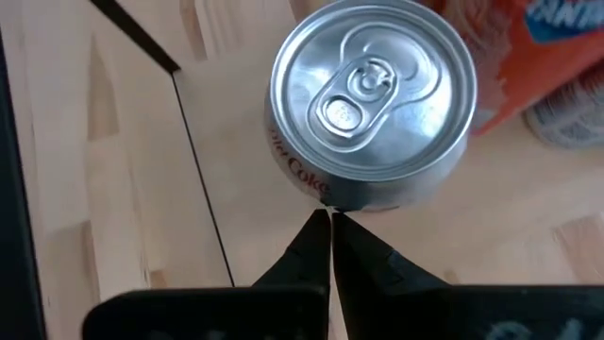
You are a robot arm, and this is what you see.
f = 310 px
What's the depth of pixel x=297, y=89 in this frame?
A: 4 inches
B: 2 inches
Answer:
A
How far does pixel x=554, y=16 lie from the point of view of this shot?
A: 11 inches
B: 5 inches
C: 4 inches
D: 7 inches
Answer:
C
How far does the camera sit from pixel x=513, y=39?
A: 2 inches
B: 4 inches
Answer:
B
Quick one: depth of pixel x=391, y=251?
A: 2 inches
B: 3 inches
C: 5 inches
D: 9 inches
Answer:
B
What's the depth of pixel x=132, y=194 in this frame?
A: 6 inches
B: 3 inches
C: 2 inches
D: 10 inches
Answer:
D
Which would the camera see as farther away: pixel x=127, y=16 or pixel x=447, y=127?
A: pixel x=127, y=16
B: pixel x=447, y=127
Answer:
A
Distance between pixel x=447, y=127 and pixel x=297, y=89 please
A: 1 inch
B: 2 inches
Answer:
B
